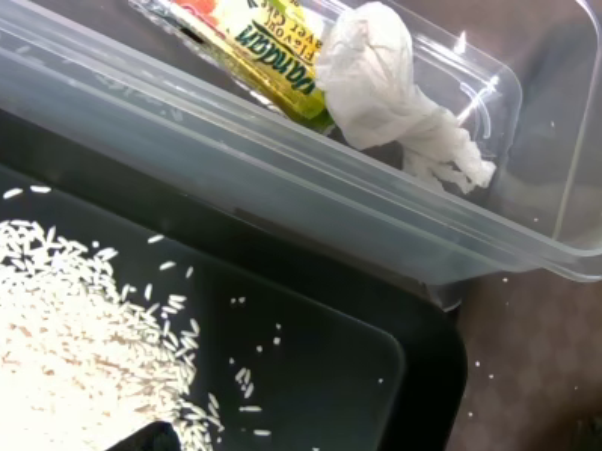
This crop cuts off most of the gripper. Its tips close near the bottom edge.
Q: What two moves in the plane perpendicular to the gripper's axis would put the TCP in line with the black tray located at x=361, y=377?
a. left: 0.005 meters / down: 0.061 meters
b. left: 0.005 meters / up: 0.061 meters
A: a. left: 0.005 meters / down: 0.061 meters
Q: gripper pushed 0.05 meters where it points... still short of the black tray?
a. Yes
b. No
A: a. Yes
